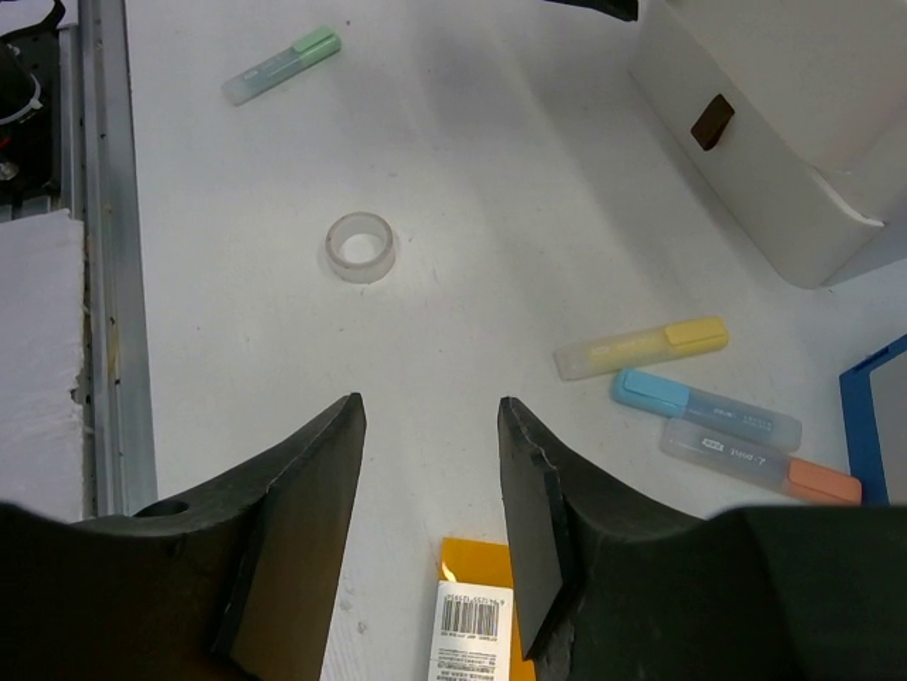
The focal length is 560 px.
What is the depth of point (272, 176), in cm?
45.3
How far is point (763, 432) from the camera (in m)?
0.34
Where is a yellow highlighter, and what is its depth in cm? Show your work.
Position in the image: (695, 336)
Edge pixels: (557, 366), (726, 330)
Size in the image = sqrt((726 - 557)**2 + (366 - 330)**2) = 173 px
True size ~ 11.6 cm
Distance = focal length * true size / size in the image = 560 * 11.6 / 173 = 37.5 cm
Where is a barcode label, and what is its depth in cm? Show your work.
Position in the image: (468, 616)
Edge pixels: (442, 612), (498, 619)
Size in the image = sqrt((498 - 442)**2 + (619 - 612)**2) = 56 px
True size ~ 3.1 cm
Distance = focal length * true size / size in the image = 560 * 3.1 / 56 = 31.0 cm
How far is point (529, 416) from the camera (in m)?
0.13
